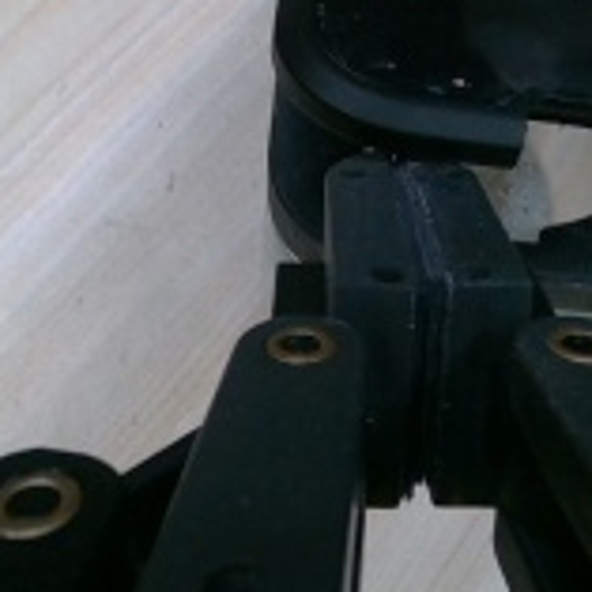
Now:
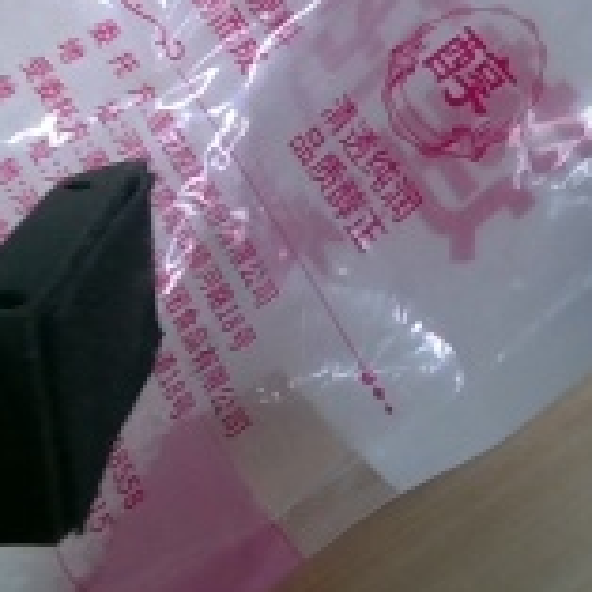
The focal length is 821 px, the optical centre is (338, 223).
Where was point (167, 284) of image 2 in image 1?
out of view
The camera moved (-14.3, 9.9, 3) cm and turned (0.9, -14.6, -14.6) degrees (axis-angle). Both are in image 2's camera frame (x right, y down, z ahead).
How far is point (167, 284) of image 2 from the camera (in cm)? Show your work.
In image 1: out of view, so can't triangulate
Estimated depth ~ 10.0 cm
